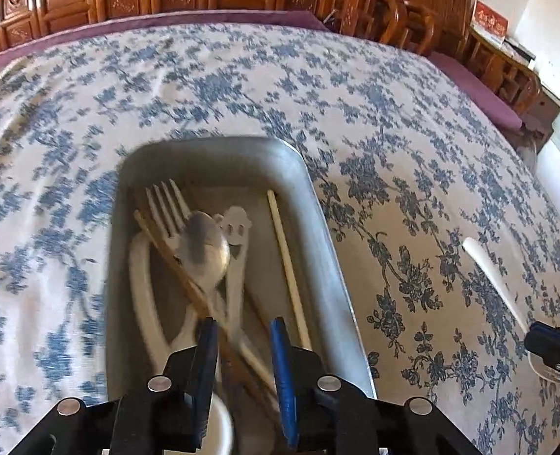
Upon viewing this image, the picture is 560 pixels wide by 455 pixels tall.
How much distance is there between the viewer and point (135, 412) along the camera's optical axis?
5.8cm

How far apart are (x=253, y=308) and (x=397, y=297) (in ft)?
0.363

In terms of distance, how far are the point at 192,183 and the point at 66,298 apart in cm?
12.5

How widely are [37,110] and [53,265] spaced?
261mm

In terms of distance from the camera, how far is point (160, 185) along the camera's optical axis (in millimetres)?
200

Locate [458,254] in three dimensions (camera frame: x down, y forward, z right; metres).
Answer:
(0.022, 0.254, 0.173)

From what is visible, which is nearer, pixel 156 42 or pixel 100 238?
pixel 100 238

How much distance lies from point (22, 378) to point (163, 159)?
0.598 ft

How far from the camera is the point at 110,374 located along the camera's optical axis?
10.5 centimetres

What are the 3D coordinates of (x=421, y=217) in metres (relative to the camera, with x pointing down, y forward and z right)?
(-0.011, 0.271, 0.138)

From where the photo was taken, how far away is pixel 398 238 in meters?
0.248

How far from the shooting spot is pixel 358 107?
36.9 cm

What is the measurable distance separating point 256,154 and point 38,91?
37.3cm

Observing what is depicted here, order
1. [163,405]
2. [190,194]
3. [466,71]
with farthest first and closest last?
1. [466,71]
2. [190,194]
3. [163,405]

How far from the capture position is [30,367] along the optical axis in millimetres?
130

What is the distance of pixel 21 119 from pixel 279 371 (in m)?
0.417

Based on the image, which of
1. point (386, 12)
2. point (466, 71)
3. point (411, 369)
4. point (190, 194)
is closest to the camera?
point (411, 369)

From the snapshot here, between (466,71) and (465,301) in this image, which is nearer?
(465,301)

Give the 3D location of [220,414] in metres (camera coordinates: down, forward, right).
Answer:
(0.083, 0.114, -0.025)

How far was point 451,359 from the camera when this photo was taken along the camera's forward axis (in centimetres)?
19.2

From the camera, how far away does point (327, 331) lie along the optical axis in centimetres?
17.4

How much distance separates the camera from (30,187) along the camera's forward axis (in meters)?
0.209

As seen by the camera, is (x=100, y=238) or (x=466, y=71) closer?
(x=100, y=238)
